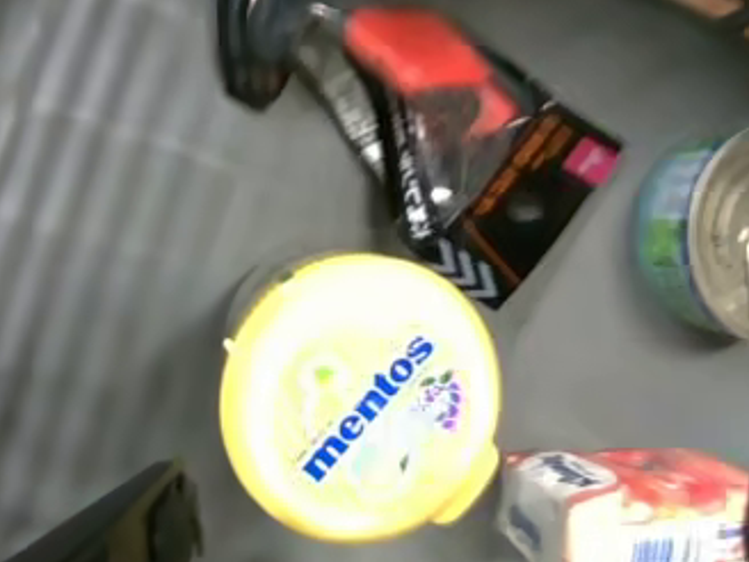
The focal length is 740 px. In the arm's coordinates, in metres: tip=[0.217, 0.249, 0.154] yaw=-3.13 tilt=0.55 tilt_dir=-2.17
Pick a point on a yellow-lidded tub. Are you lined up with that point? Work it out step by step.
Yellow-lidded tub: at (361, 378)
Spot straight below the gripper: (397, 428)
Error right in the image ≈ -0.006 m
Error up in the image ≈ 0.009 m
Image right, in the arm's axes = (cos(yaw), sin(yaw)) = (cos(-3.13), sin(-3.13)) = (-1.000, -0.012)
Image up, in the arm's axes = (-sin(yaw), cos(yaw)) = (0.012, -1.000)
Move = error right × image right + error up × image up = -0.006 × (-1.000, -0.012) + 0.009 × (0.012, -1.000) = (0.006, -0.009) m
Goal = tip + move = (0.217, 0.249) + (0.006, -0.009) = (0.223, 0.240) m
Length of the move = √(0.006² + (-0.009)²) = 0.011 m
Lined up (within 0.02 m)? 0.011 < 0.02, so yes
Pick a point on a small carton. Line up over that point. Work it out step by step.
Small carton: at (619, 515)
Spot straight below the gripper: (397, 428)
Error right in the image ≈ 0.076 m
Error up in the image ≈ -0.044 m
Image right, in the arm's axes = (cos(yaw), sin(yaw)) = (cos(-3.13), sin(-3.13)) = (-1.000, -0.012)
Image up, in the arm's axes = (-sin(yaw), cos(yaw)) = (0.012, -1.000)
Move = error right × image right + error up × image up = 0.076 × (-1.000, -0.012) + (-0.044) × (0.012, -1.000) = (-0.077, 0.043) m
Goal = tip + move = (0.217, 0.249) + (-0.077, 0.043) = (0.140, 0.292) m
Length of the move = √((-0.077)² + 0.043²) = 0.088 m
Lined up before the move (within 0.02 m)? 0.088 ≥ 0.02, so no
